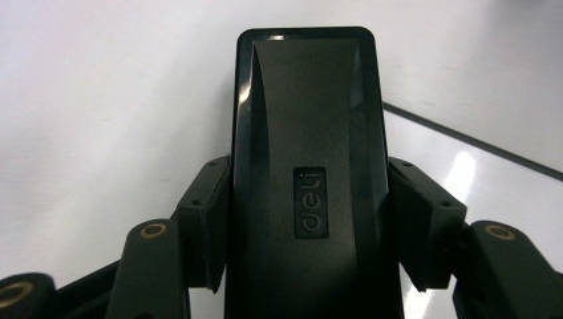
Judging from the image, how far is the black box at 308,173 from pixel 43,140? Give it in millimetres.
142 mm
Looking at this photo, what's the depth of the black box at 308,173? Give it in millimetres.
81 mm
What depth would a depth sensor at the camera report for pixel 234,33? Give it in millimetres.
148 mm
Distance of pixel 234,33 relative to pixel 197,52? Give it in millimetres.
21 mm
